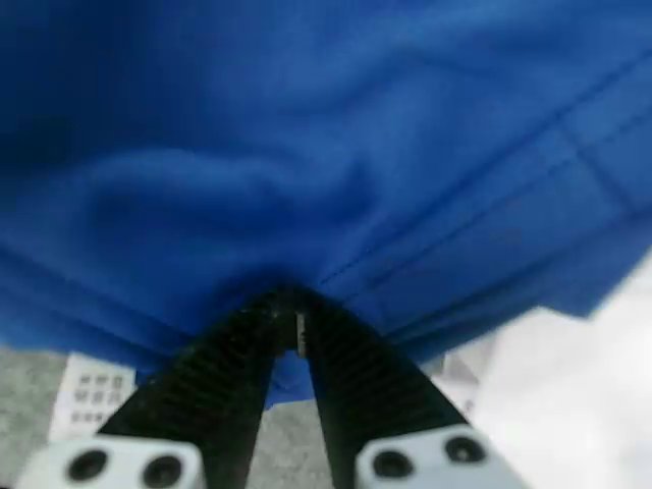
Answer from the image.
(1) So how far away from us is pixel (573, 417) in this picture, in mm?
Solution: The camera is 143mm from pixel (573, 417).
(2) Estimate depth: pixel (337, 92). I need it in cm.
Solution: I'd estimate 10.8cm.
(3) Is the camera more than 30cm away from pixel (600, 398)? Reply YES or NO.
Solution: NO
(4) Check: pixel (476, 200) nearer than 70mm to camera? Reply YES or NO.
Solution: NO
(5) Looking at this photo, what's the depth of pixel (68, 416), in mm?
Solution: About 179mm.
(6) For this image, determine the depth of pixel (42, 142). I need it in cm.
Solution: I'd estimate 11.7cm.
